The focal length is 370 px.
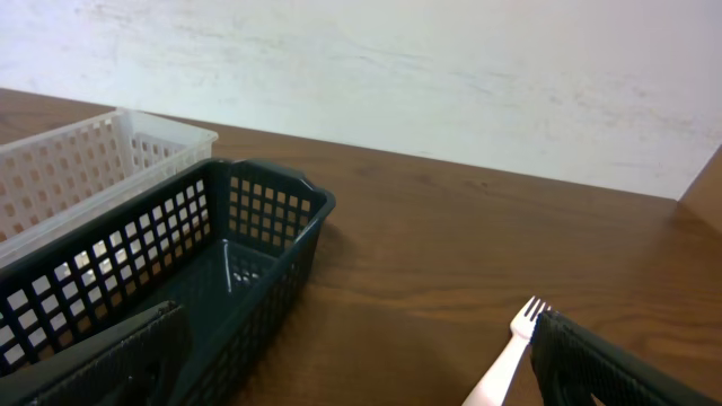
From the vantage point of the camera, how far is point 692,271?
1.478ft

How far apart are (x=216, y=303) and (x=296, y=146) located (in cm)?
33.3

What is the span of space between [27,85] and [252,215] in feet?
1.80

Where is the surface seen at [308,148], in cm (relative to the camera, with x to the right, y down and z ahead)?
(-7.8, -8.4, 58.3)

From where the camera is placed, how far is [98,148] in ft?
1.16

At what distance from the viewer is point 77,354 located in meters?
0.06

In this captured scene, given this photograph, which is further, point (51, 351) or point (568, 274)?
point (568, 274)

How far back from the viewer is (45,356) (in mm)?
229

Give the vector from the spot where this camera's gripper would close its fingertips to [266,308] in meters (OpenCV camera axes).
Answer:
(-0.059, 0.035, 0.144)

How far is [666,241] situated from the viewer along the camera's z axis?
50.2 cm

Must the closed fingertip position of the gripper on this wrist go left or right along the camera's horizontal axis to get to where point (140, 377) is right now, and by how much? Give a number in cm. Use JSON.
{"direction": "left", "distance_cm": 4.6}

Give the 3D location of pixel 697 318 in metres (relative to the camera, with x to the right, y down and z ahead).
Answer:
(0.352, 0.121, 0.376)

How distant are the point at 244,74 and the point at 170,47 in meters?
0.11

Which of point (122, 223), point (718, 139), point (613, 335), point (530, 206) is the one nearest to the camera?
point (122, 223)

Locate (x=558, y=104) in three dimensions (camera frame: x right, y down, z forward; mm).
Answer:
(310, -150, 561)

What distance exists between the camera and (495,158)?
24.16 inches

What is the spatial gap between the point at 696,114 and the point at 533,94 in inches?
9.97

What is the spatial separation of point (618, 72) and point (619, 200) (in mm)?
202

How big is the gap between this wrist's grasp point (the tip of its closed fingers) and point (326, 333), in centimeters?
21.3

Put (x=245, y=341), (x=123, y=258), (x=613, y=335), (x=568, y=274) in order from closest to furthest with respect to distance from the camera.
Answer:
(x=245, y=341) < (x=123, y=258) < (x=613, y=335) < (x=568, y=274)

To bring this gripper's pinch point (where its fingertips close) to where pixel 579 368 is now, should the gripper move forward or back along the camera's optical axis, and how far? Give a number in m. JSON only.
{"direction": "back", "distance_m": 0.019}

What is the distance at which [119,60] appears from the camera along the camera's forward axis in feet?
1.85

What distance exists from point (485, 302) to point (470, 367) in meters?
0.08

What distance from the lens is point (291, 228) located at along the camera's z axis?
0.34m

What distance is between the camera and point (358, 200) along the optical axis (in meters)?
0.47

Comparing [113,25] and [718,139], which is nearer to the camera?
[113,25]
